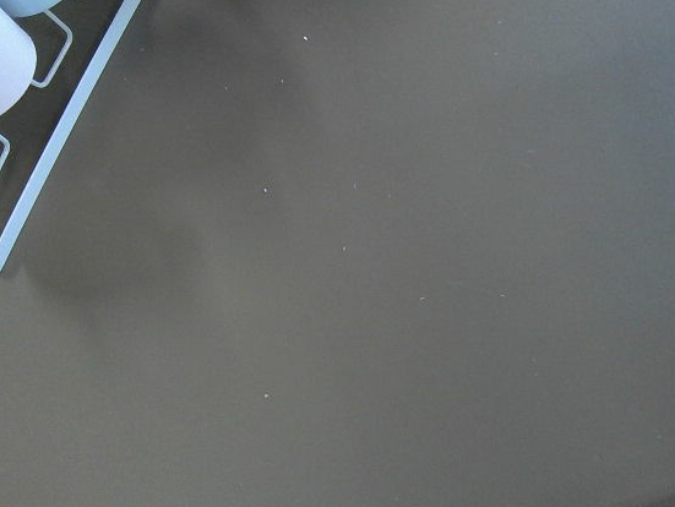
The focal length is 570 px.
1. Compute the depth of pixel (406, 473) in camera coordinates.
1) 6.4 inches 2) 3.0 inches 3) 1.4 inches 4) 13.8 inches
4)
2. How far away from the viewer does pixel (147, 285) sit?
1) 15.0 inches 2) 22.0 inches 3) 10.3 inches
1)
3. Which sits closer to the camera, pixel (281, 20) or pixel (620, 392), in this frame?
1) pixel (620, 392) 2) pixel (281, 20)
1)
